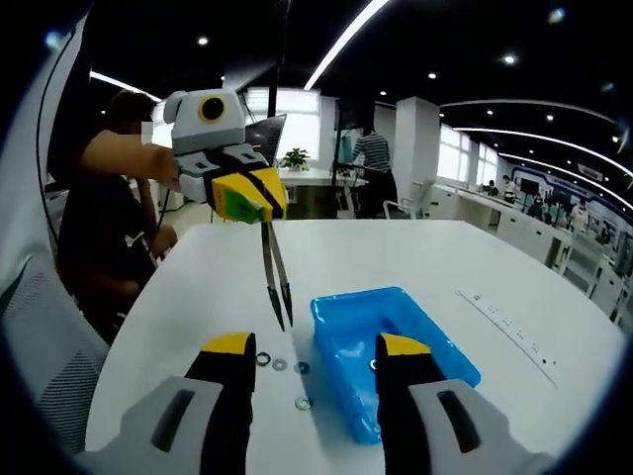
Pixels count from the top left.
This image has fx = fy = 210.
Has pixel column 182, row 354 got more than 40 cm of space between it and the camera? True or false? false
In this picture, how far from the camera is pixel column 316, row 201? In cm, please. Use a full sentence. The estimated depth of pixel column 316, row 201 from the camera is 282.6 cm.
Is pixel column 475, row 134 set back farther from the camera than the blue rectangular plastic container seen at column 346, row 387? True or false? true
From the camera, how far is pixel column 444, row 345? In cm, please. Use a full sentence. In this image, the depth of pixel column 444, row 345 is roughly 16.5 cm.
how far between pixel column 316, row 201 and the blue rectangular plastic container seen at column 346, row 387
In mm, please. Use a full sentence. Pixel column 316, row 201 and the blue rectangular plastic container seen at column 346, row 387 sit about 2773 mm from each other.
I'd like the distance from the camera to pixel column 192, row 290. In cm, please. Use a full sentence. From where the picture was taken, pixel column 192, row 290 is about 29.2 cm away.
